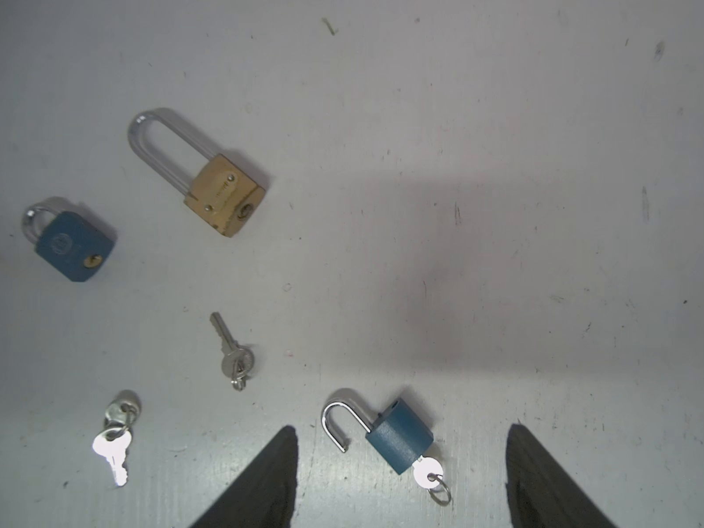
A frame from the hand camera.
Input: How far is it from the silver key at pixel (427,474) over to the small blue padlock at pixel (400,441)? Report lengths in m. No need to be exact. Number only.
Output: 0.02
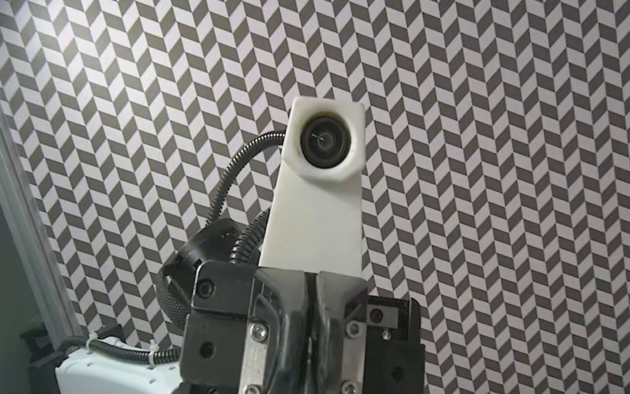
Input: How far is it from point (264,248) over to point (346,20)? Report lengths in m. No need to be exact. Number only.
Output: 0.54
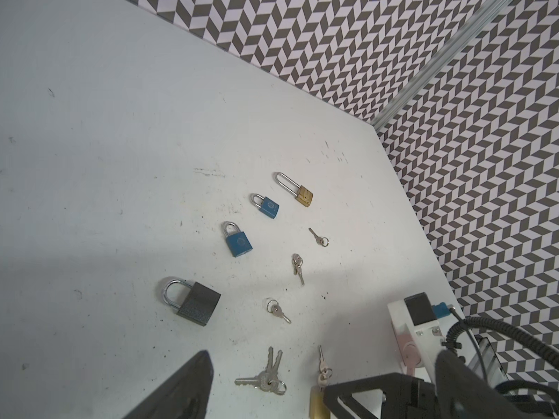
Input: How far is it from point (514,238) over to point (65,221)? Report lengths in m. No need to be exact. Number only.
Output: 0.82
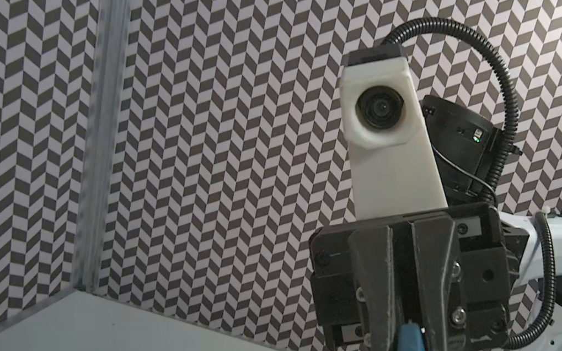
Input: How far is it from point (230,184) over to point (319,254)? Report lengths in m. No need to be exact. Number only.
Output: 0.62
